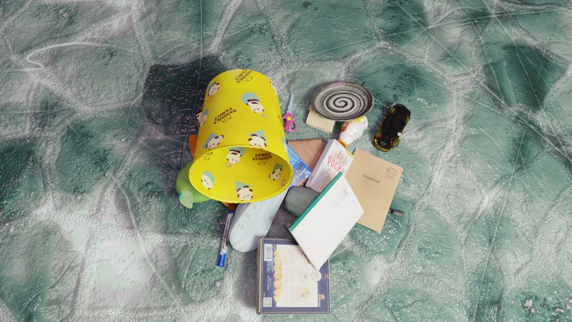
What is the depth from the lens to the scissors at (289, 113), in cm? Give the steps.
Opposite edges: (291, 92), (294, 131)
Physical size across the view ≈ 11.5 cm
Apparent size = √((294 - 291)² + (131 - 92)²) = 39 px
Focal length ≈ 410 px
Distance from the camera = focal length × physical size / apparent size = 410 × 11.5 / 39 = 120.9 cm
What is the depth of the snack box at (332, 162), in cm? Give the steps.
Opposite edges: (343, 145), (318, 192)
Physical size across the view ≈ 14.4 cm
Apparent size = √((343 - 318)² + (192 - 145)²) = 53 px
Distance from the camera = focal length × physical size / apparent size = 410 × 14.4 / 53 = 111.4 cm
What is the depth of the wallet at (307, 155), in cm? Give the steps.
Opposite edges: (287, 142), (322, 142)
Physical size across the view ≈ 10.0 cm
Apparent size = 322 - 287 = 35 px
Distance from the camera = focal length × physical size / apparent size = 410 × 10.0 / 35 = 117.1 cm
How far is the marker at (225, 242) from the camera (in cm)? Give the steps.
Opposite edges: (230, 210), (220, 267)
Physical size across the view ≈ 15.0 cm
Apparent size = √((230 - 220)² + (267 - 210)²) = 58 px
Distance from the camera = focal length × physical size / apparent size = 410 × 15.0 / 58 = 106.0 cm
